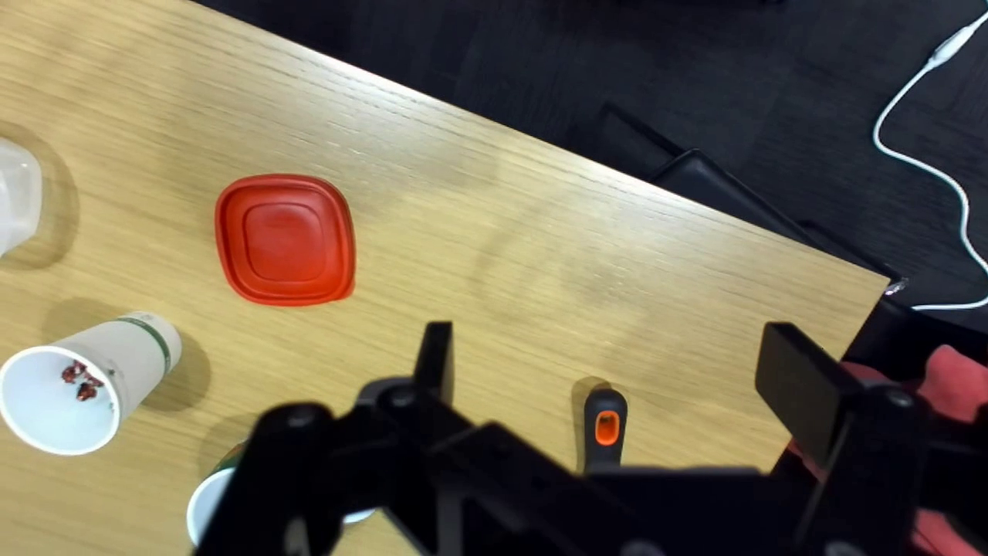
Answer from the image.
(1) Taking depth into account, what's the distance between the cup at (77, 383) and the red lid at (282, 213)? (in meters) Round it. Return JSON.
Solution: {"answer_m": 0.22}
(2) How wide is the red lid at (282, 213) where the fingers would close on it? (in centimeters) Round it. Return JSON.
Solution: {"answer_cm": 12}
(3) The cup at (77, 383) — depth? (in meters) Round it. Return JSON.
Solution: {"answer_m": 0.47}
